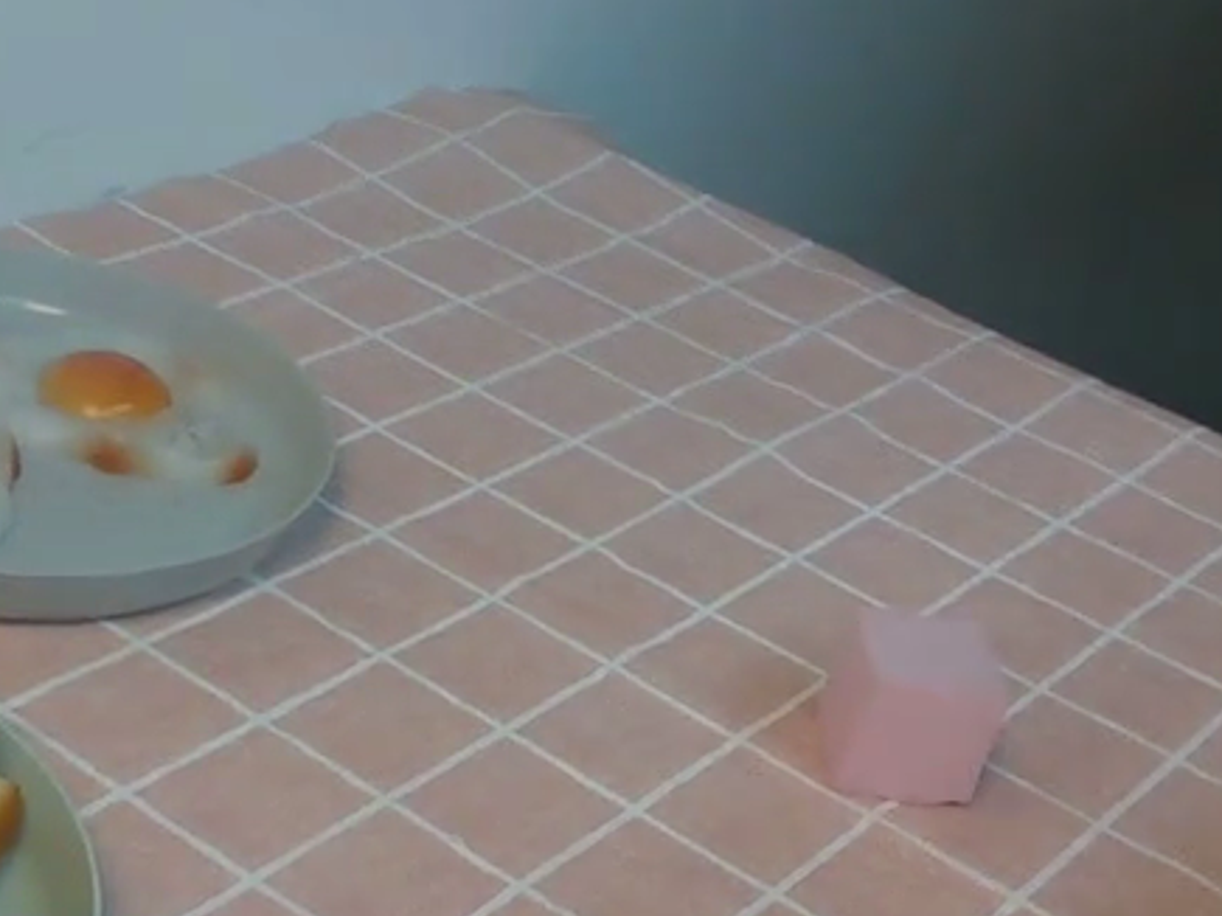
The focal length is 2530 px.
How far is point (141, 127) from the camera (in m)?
0.84
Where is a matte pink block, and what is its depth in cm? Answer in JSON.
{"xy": [917, 692], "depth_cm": 66.2}
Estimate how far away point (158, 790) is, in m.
0.61
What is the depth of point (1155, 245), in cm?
154.7
